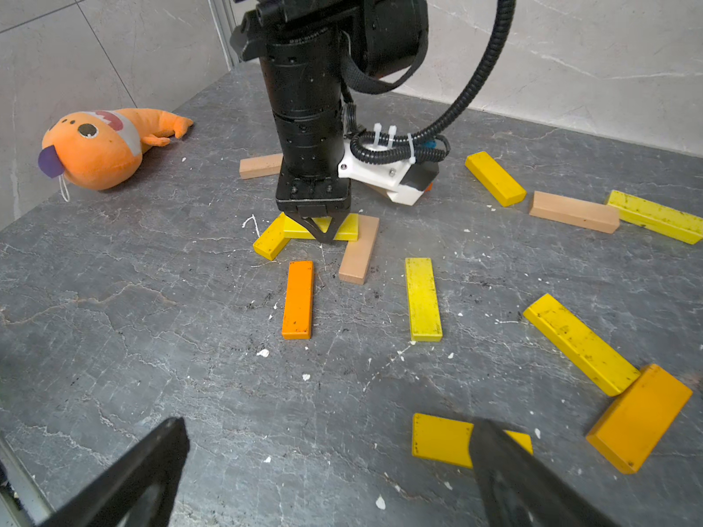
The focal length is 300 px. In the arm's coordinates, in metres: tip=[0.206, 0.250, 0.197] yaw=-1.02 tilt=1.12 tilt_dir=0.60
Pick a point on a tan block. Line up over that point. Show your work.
Tan block: at (360, 250)
Where the gripper would land: (353, 477)
Gap right in the picture ≈ 0.017 m
Gap up in the picture ≈ 0.209 m
Picture right, in the arm's axes = (cos(yaw), sin(yaw)) = (cos(-1.02), sin(-1.02)) = (0.523, -0.852)
Picture up, in the arm's axes = (-sin(yaw), cos(yaw)) = (0.852, 0.523)
Move = gap right × picture right + gap up × picture up = 0.017 × (0.523, -0.852) + 0.209 × (0.852, 0.523) = (0.187, 0.095) m
New position = tip + move = (0.206, 0.250) + (0.187, 0.095) = (0.393, 0.345) m
Length of the move = √(0.187² + 0.095²) = 0.210 m
Already lined up (within 0.02 m)? 0.210 ≥ 0.02, so no
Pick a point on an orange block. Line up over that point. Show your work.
Orange block: at (298, 298)
Where the gripper would land: (353, 477)
Gap right in the picture ≈ -0.055 m
Gap up in the picture ≈ 0.152 m
Picture right, in the arm's axes = (cos(yaw), sin(yaw)) = (cos(-1.02), sin(-1.02)) = (0.523, -0.852)
Picture up, in the arm's axes = (-sin(yaw), cos(yaw)) = (0.852, 0.523)
Move = gap right × picture right + gap up × picture up = -0.055 × (0.523, -0.852) + 0.152 × (0.852, 0.523) = (0.101, 0.126) m
New position = tip + move = (0.206, 0.250) + (0.101, 0.126) = (0.307, 0.376) m
Length of the move = √(0.101² + 0.126²) = 0.161 m
Already lined up (within 0.02 m)? 0.161 ≥ 0.02, so no
